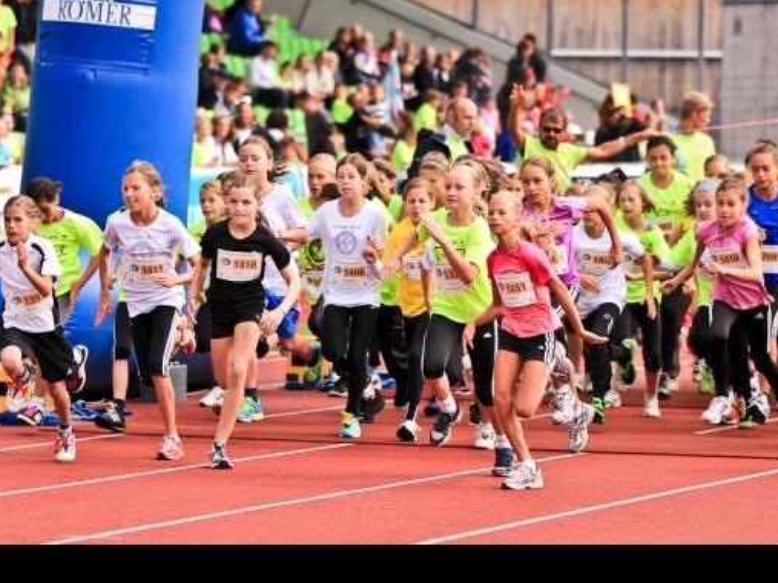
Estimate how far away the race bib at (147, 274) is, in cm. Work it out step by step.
Edge pixels: (126, 271), (164, 271)
Physical span ≈ 24.7 cm
Span in the image = 164 − 126 = 38 px
Focal length ≈ 2220 px
Distance = focal length × physical span ÷ span in the image = 2220 × 24.7 ÷ 38 = 1443.0 cm
